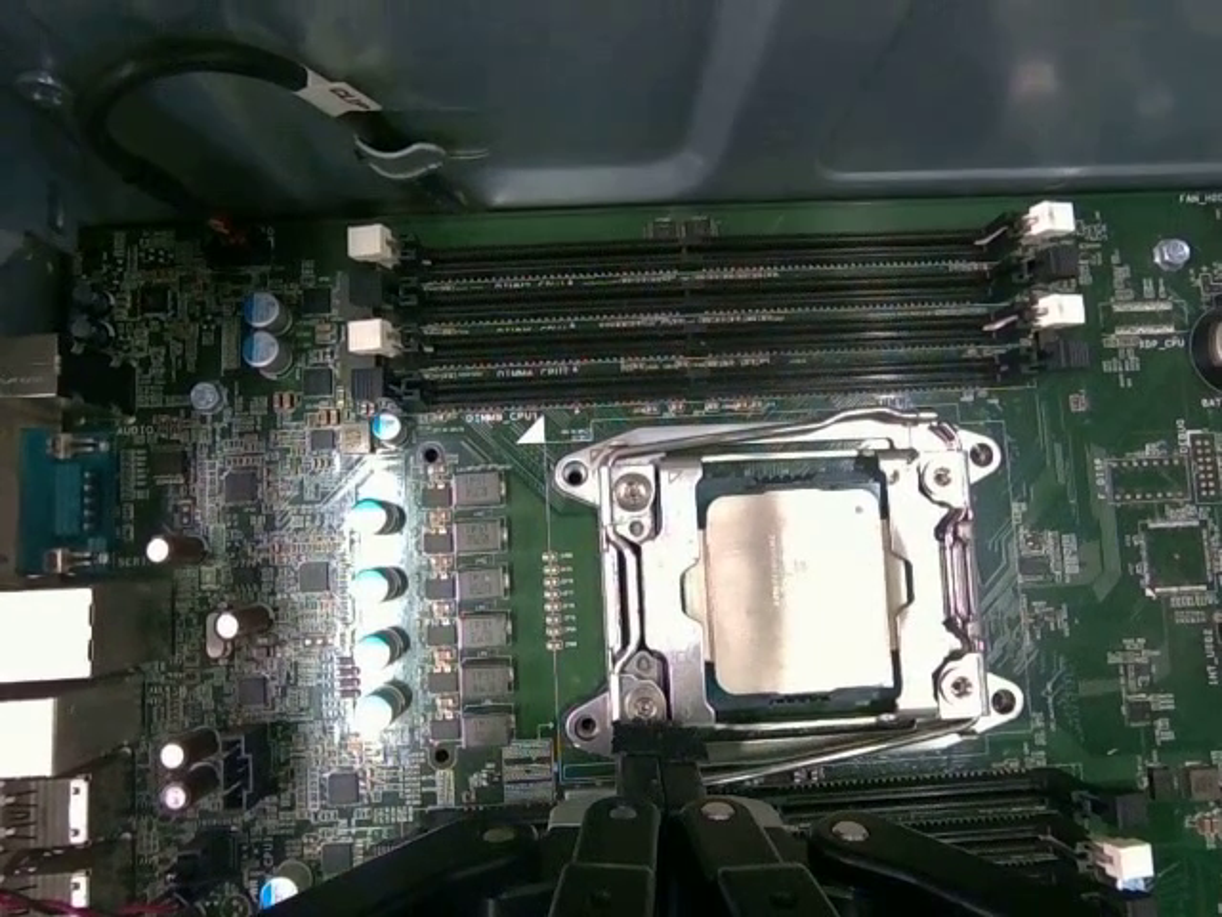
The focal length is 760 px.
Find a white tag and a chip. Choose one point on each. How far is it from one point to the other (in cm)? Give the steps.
White tag: pixel (327, 86), depth ≈ 13.3 cm
Chip: pixel (797, 593), depth ≈ 16.5 cm
Difference across the image ≈ 13.2 cm
Depth difference = 16.5 - 13.3 = 3.2 cm
Distance = sqrt(difference across the image^2 + depth difference^2) = sqrt(13.2^2 + 3.2^2) = 13.6 cm
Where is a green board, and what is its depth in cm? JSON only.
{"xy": [1146, 631], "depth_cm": 17.5}
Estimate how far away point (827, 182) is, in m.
0.176
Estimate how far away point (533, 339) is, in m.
0.174
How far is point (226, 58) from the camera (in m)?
0.120
